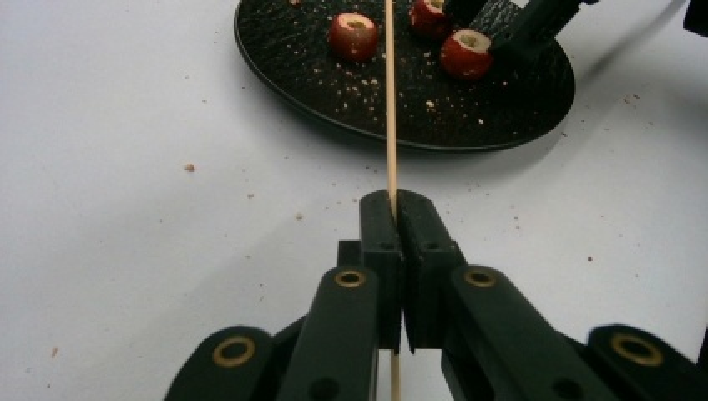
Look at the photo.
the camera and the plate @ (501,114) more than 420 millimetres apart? no
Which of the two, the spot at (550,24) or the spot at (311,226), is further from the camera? The spot at (550,24) is further away.
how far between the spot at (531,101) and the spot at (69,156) About 238 millimetres.
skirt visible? no
